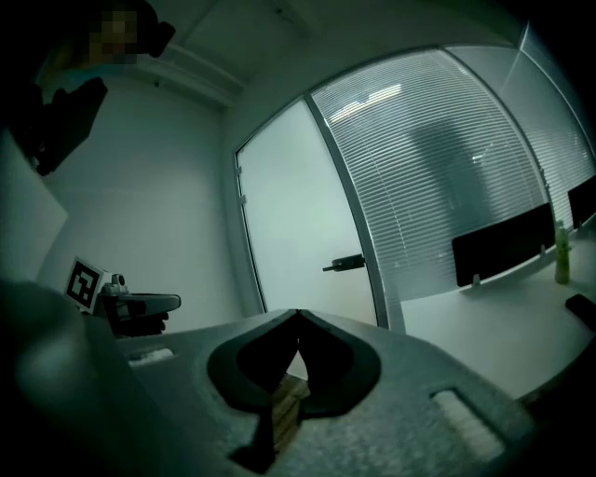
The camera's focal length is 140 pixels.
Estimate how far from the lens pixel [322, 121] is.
0.779 m from the camera.
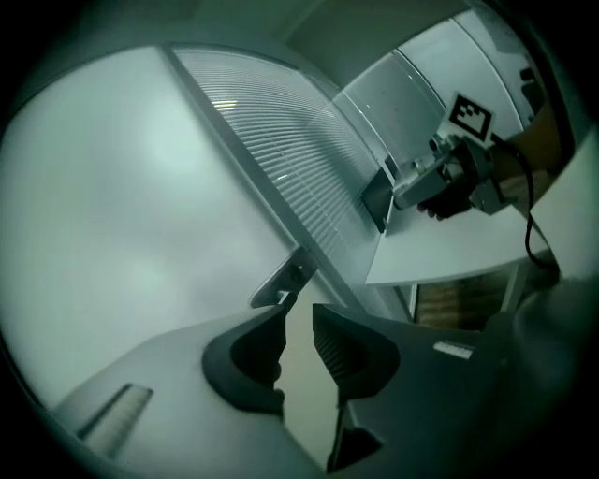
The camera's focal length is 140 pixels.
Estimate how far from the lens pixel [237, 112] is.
0.374 m from the camera.
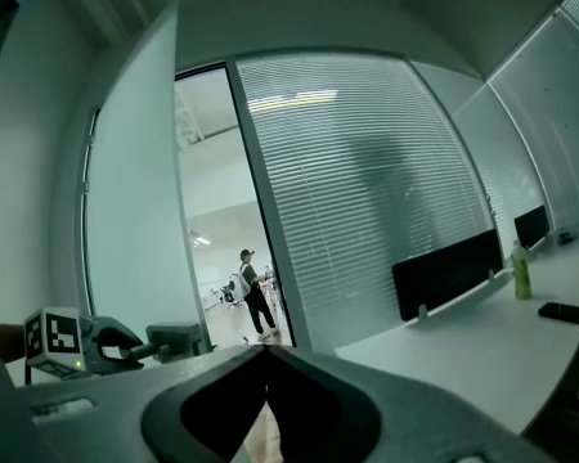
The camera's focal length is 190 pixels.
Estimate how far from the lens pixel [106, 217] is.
0.678 m from the camera.
